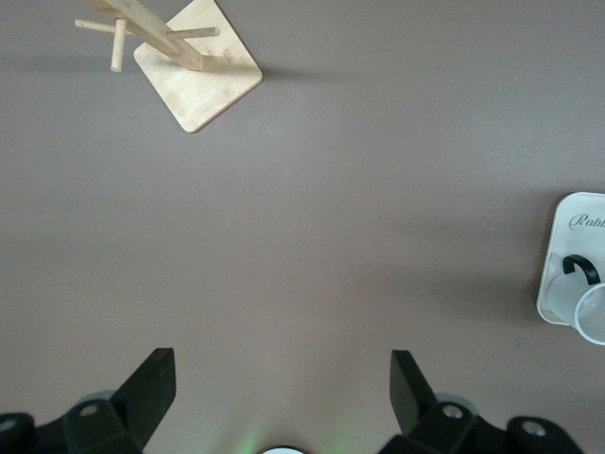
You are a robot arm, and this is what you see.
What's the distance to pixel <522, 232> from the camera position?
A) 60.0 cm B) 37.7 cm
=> A
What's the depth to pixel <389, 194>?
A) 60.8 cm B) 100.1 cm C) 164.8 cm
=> A
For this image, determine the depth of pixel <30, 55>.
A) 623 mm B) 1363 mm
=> A
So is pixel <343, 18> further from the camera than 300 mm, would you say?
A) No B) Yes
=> B
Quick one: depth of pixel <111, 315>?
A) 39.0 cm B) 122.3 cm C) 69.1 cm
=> C
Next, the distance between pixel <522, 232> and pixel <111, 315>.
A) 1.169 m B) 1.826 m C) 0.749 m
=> C
